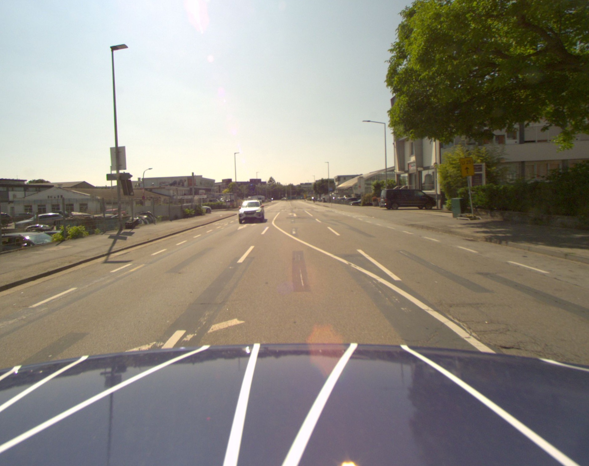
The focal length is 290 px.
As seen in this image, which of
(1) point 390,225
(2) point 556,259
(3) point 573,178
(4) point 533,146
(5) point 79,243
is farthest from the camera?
(4) point 533,146

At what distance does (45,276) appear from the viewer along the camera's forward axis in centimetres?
626

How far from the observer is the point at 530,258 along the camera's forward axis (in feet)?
27.9

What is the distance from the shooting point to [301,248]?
9.23 metres

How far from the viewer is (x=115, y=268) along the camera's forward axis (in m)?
7.31

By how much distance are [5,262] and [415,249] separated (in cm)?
1189

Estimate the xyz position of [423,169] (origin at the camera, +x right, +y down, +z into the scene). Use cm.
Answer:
(1321, -681, 3153)

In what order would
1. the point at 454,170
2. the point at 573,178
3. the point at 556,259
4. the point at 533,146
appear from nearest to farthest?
the point at 556,259 → the point at 573,178 → the point at 454,170 → the point at 533,146

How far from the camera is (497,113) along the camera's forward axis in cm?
1198

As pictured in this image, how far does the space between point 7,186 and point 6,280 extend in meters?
76.8

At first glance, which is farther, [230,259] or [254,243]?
[254,243]

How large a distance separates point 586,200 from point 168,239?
1518 centimetres

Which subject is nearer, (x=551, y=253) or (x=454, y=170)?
(x=551, y=253)

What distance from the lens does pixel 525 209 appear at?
41.6ft

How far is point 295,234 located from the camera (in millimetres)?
12699

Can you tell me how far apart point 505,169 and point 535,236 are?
1628 centimetres

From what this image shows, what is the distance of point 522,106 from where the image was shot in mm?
11244

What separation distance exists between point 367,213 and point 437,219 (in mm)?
8953

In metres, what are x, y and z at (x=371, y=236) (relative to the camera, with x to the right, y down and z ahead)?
(2.91, 0.10, 11.83)

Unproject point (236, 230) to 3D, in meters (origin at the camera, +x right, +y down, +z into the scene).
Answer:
(-3.17, -0.13, 14.98)

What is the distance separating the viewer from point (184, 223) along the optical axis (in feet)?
62.0

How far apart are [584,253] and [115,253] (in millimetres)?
13037

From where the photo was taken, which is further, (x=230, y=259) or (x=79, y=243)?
(x=79, y=243)
